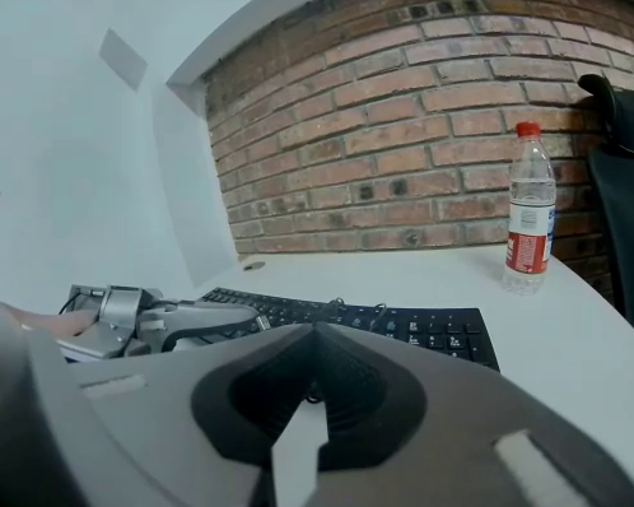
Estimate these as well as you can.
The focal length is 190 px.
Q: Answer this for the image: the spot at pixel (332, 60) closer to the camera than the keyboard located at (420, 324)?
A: No.
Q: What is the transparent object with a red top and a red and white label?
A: It is a plastic bottle.
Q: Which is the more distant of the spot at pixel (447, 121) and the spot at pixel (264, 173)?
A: The spot at pixel (264, 173).
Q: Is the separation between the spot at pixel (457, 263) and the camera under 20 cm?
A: No.
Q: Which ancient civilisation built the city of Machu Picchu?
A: The Inca civilisation
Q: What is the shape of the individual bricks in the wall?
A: The bricks are rectangular.
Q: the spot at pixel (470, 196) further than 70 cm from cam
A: No.
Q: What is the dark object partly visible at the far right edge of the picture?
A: It appears to be part of a black chair.
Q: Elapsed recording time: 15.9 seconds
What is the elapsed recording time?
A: 15.9 seconds
